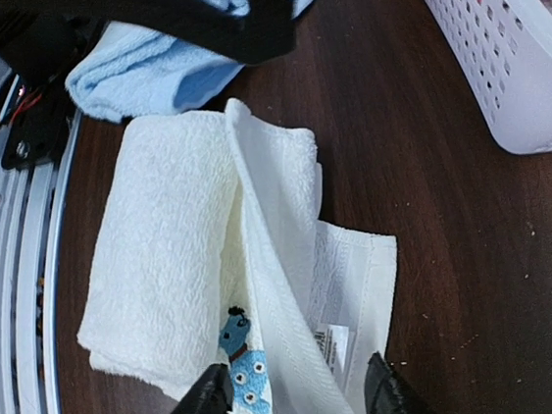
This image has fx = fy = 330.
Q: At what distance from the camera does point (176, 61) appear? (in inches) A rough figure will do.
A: Around 8 inches.
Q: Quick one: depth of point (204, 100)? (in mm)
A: Around 185 millimetres.
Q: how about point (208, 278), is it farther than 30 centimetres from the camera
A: No.
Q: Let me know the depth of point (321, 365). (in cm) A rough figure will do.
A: Around 10 centimetres.
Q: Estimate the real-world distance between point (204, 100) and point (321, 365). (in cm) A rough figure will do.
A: Around 15 centimetres.
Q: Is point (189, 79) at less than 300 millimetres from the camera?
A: Yes.
